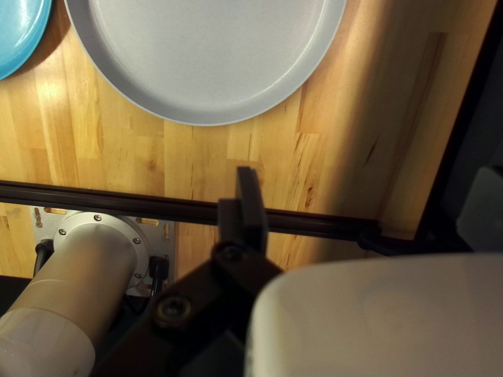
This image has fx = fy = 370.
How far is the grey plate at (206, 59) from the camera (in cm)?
35.0
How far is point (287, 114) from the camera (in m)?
0.386
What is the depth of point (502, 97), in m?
0.336
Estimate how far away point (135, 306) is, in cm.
52.5
